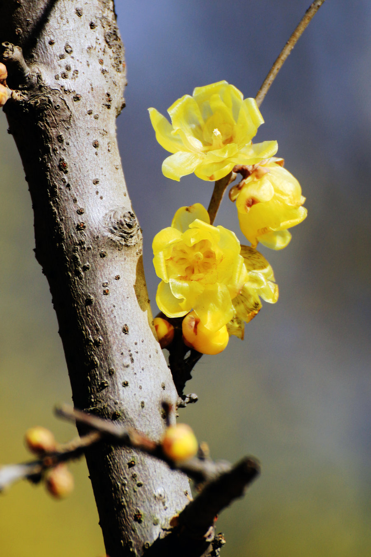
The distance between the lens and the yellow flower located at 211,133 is 0.131 m.
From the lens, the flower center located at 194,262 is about 0.122 m away.
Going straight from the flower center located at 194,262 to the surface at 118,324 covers 0.021 m.
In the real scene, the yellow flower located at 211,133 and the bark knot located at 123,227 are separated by 0.031 m, point to point.
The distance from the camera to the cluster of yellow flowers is 0.122 m.
